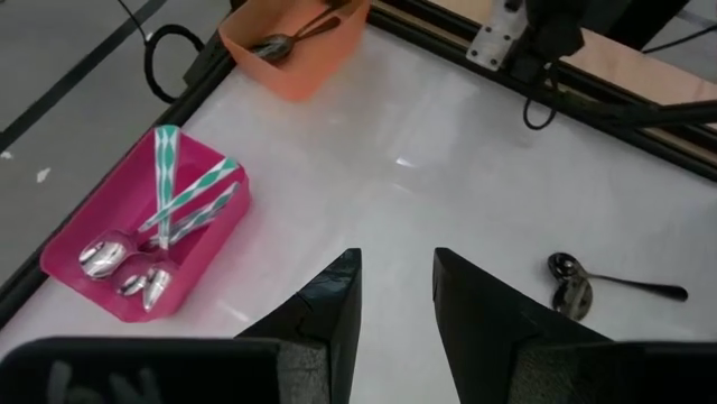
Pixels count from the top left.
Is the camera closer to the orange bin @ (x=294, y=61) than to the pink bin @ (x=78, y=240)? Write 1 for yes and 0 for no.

0

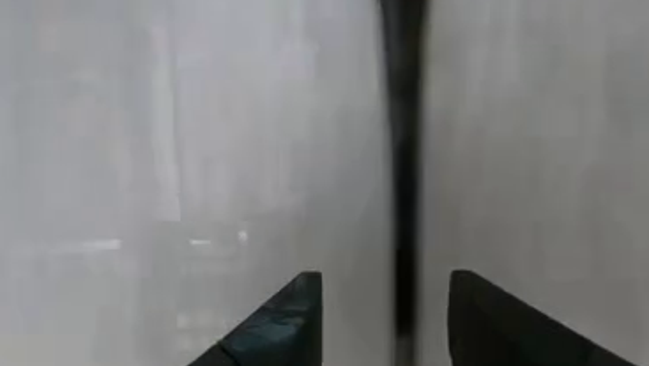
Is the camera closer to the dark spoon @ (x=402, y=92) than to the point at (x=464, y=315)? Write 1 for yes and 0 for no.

0

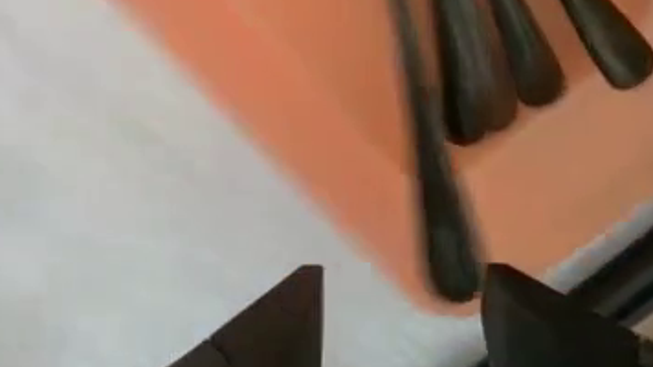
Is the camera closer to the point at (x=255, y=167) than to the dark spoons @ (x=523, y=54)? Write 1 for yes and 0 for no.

0

